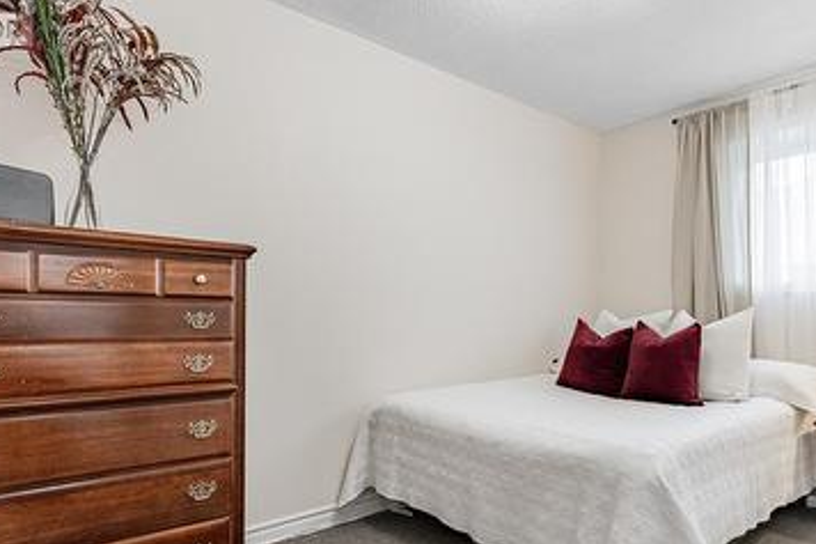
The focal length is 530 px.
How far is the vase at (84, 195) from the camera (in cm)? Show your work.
Edges: (82, 162), (82, 226)
True size ≈ 20.3 cm
Size in pixels = 226 − 162 = 64 px
Distance from the camera = focal length × true size ÷ size in pixels = 530 × 20.3 ÷ 64 = 168.1 cm
